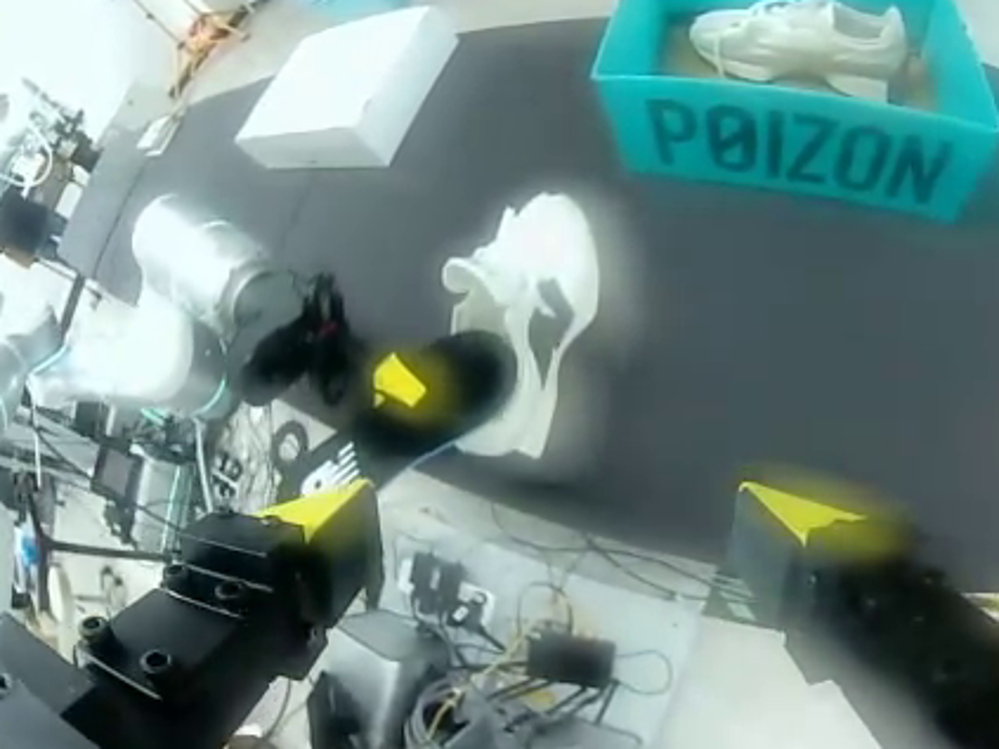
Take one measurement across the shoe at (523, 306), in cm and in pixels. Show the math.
Real size ~ 25.7 cm
Edge pixels: (514, 209), (538, 456)
Size in the image = sqrt((538 - 514)**2 + (456 - 209)**2) = 248 px
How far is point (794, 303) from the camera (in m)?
0.464
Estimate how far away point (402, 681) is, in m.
0.861
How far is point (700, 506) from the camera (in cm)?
42.7
